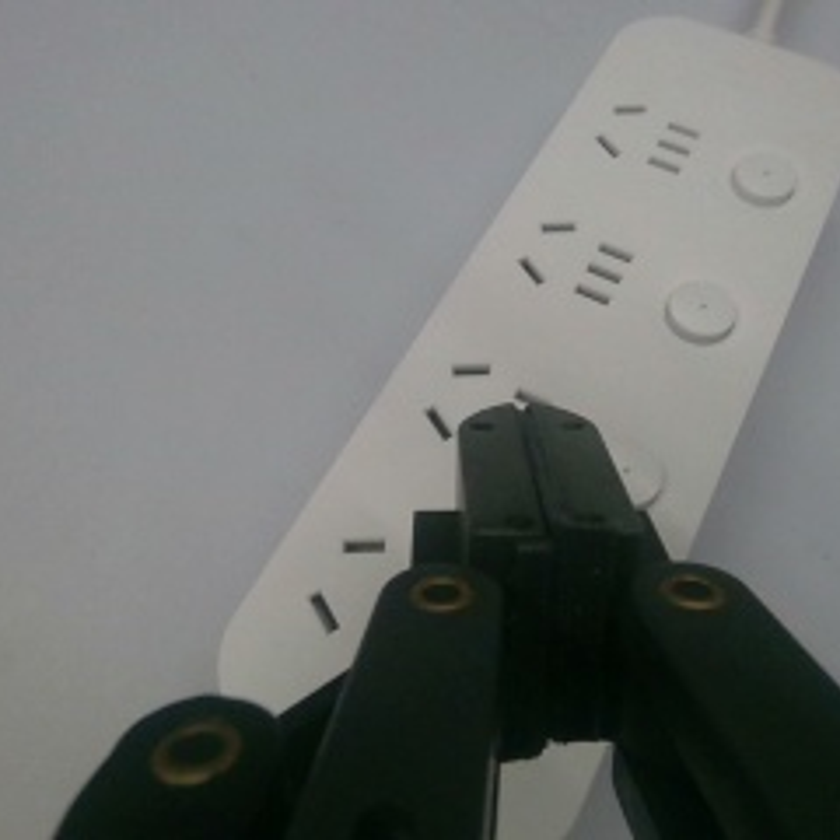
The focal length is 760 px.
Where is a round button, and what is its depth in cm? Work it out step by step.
Location: (701, 306)
Edge pixels: (666, 313), (736, 313)
Size in the image = 736 − 666 = 70 px
Real size ≈ 1.4 cm
Distance from the camera = focal length × real size / size in the image = 760 × 1.4 / 70 = 15.2 cm
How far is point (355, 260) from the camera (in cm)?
20.6
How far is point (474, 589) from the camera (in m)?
0.070
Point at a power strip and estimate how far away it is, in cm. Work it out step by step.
Location: (607, 316)
Edge pixels: (432, 315), (709, 498)
Size in the image = √((709 − 432)² + (498 − 315)²) = 332 px
Real size ≈ 6.6 cm
Distance from the camera = focal length × real size / size in the image = 760 × 6.6 / 332 = 15.1 cm
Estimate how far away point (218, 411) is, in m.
0.186
